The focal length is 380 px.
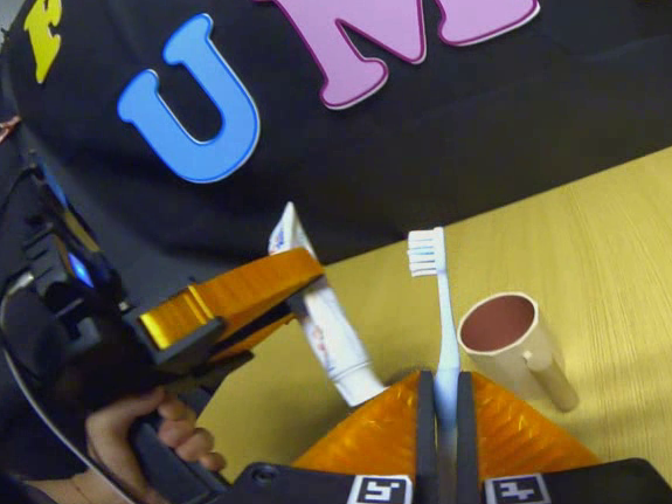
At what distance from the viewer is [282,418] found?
0.535 m

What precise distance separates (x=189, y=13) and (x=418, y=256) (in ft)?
2.158

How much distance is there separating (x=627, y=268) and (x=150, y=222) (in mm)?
974

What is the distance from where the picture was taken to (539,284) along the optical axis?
0.415 metres

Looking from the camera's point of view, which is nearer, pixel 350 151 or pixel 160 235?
pixel 350 151

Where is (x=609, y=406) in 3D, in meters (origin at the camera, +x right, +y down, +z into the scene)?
(0.216, 0.161, 0.232)

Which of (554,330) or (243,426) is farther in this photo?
(243,426)

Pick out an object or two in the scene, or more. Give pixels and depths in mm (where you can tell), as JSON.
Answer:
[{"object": "toothpaste", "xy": [332, 337]}, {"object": "black cloth wall", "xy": [510, 99], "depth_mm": 459}, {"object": "blue-and-white toothbrush", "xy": [449, 346], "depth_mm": 144}, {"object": "beige cup", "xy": [510, 342]}]

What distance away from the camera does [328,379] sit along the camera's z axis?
20.95 inches

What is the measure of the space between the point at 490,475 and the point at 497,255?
496 mm

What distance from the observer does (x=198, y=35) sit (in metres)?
0.524

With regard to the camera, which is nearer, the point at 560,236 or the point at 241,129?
the point at 560,236

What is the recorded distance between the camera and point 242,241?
0.814 metres

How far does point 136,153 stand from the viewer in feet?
2.389

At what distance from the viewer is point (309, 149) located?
2.056ft

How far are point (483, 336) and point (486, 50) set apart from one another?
42.4 cm

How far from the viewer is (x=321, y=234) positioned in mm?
787

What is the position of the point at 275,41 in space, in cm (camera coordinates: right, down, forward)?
(-12.0, -36.3, 50.3)
